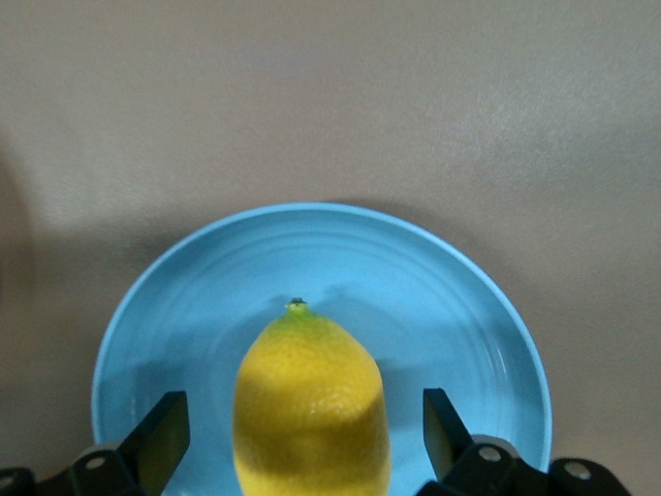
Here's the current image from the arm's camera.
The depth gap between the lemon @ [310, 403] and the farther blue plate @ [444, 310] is 4.0 cm.
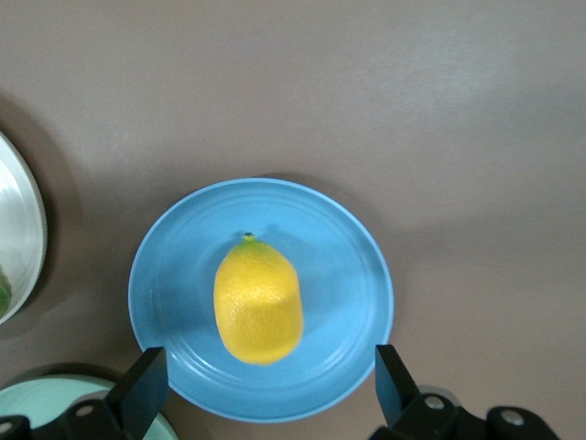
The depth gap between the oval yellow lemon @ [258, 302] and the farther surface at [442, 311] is 6.5 cm.
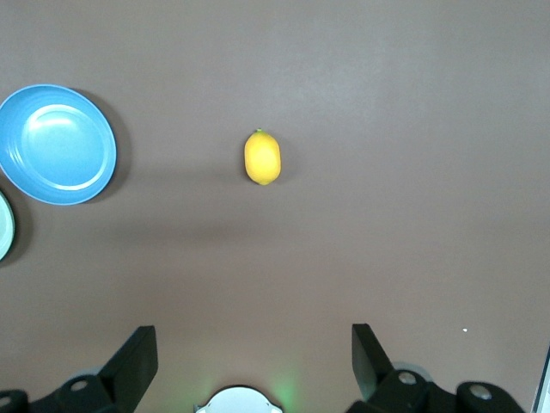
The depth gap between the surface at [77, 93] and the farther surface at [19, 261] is 9.2 cm.
